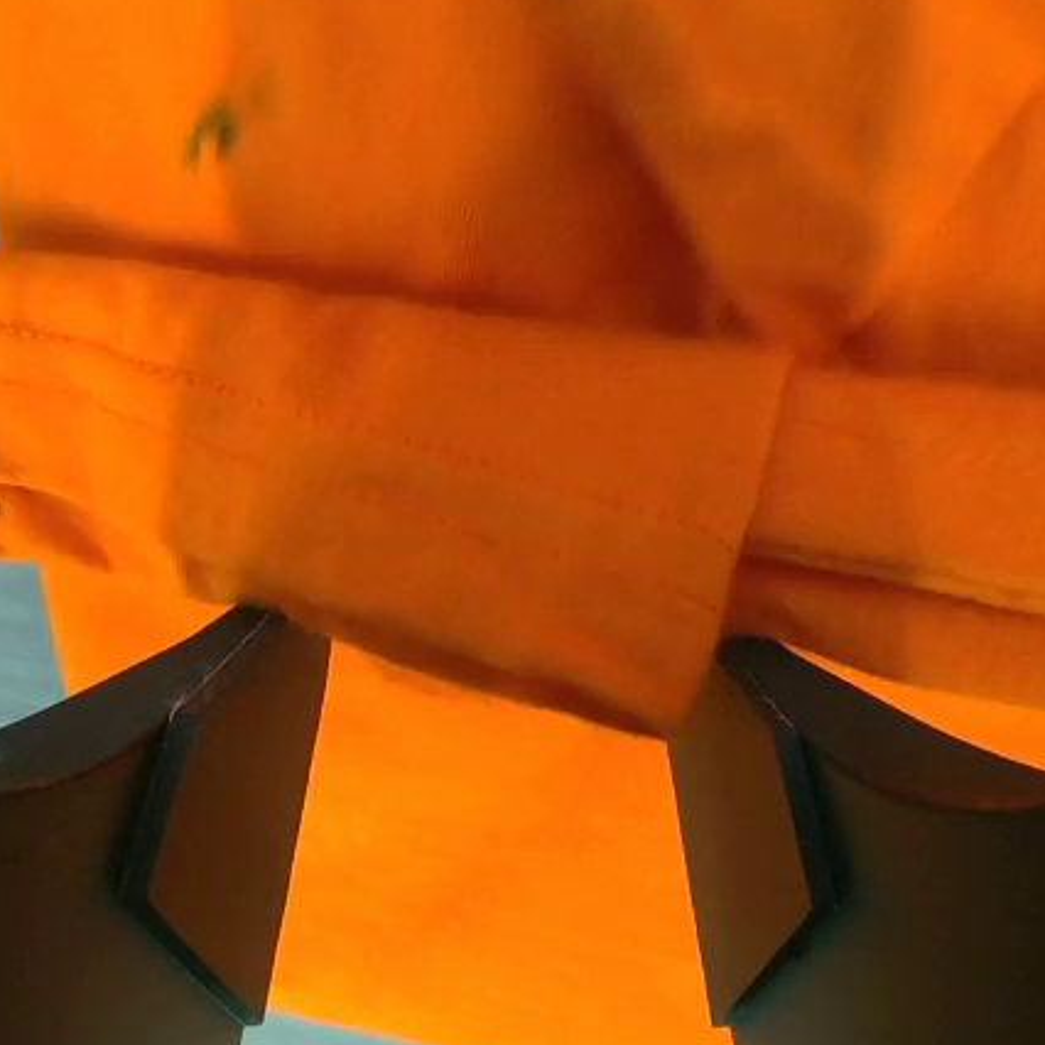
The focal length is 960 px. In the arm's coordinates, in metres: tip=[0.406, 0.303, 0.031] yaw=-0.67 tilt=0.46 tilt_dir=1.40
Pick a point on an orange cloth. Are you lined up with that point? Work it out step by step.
Orange cloth: at (639, 273)
Going straight down, the gripper lands at: (486, 590)
Offset right in the image ≈ 0.020 m
Offset up in the image ≈ 0.053 m
Image right, in the arm's axes = (cos(yaw), sin(yaw)) = (cos(-0.67), sin(-0.67)) = (0.784, -0.621)
Image up, in the arm's axes = (-sin(yaw), cos(yaw)) = (0.621, 0.784)
Move = offset right · image right + offset up · image up = 0.020 · (0.784, -0.621) + 0.053 · (0.621, 0.784) = (0.049, 0.029) m
Target = tip + move = (0.406, 0.303) + (0.049, 0.029) = (0.455, 0.332) m
Distance to move = √(0.049² + 0.029²) = 0.057 m
Lined up (within 0.02 m)? 0.057 ≥ 0.02, so no
